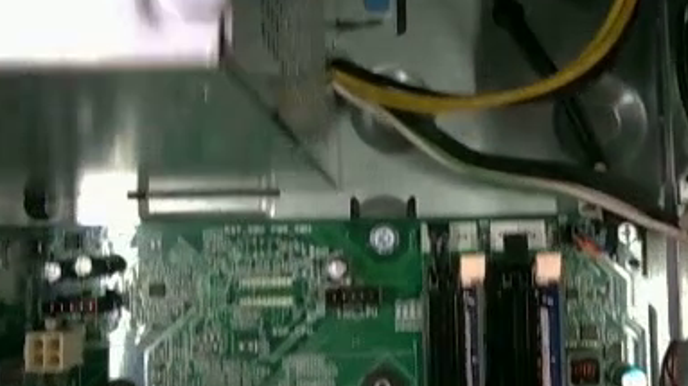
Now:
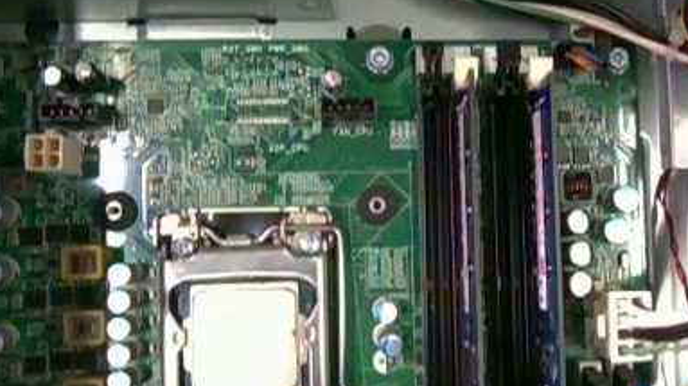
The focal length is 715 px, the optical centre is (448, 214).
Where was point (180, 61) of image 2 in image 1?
[182, 243]
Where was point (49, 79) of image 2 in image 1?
[49, 275]
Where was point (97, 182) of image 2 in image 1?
[99, 368]
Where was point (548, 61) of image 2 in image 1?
[556, 256]
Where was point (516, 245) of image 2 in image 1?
out of view
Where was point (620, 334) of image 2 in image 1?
out of view
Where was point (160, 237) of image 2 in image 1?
out of view
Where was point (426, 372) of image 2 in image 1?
out of view
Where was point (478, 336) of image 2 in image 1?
out of view
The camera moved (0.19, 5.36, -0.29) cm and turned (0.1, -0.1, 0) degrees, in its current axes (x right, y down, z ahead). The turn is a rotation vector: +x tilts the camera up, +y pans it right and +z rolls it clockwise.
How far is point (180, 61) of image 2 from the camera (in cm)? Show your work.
Match in image 1: (182, 243)
Lens distortion: small
With the camera's turn undone = (182, 243) rotated by (-0.1, 0.1, 0) degrees = (183, 244)
Shift in y = 244 - 61 = 183 px
Pixels from centre = 244 - 214 = 30 px
Depth = (focal length * move down - pixels from centre * move ahead) / shift = (715 * 5.36 - 30 * (-0.29)) / 183 = (3832.4 - (-8.7)) / 183 = 3841.1 / 183 = 21.0 cm
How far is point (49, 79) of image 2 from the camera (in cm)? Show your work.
Match in image 1: (49, 275)
Lens distortion: small
With the camera's turn undone = (49, 275) rotated by (-0.1, 0.1, 0) degrees = (51, 276)
Shift in y = 276 - 79 = 197 px
Pixels from centre = 276 - 214 = 62 px
Depth = (focal length * move down - pixels from centre * move ahead) / shift = (715 * 5.36 - 62 * (-0.29)) / 197 = (3832.4 - (-17.98)) / 197 = 3850.38 / 197 = 19.5 cm
